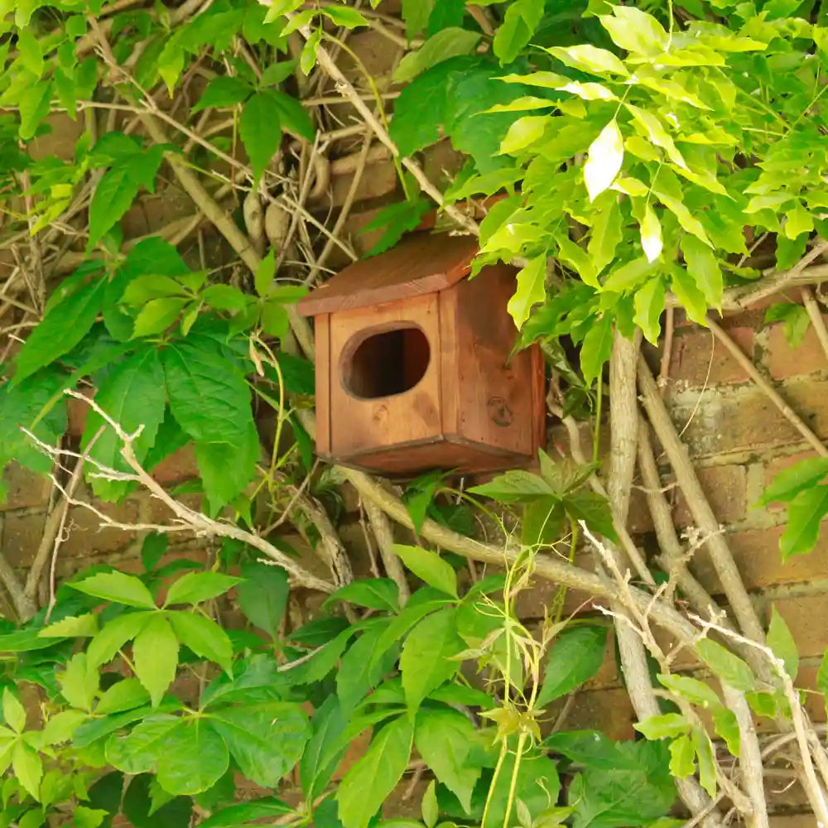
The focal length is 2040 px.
Physically, the birdhouse base panel located at (433, 458) is about 25cm in length.
The actual length of the birdhouse side panel located at (491, 365) is close to 20cm.
The wooden nesting box has a width of 29cm.
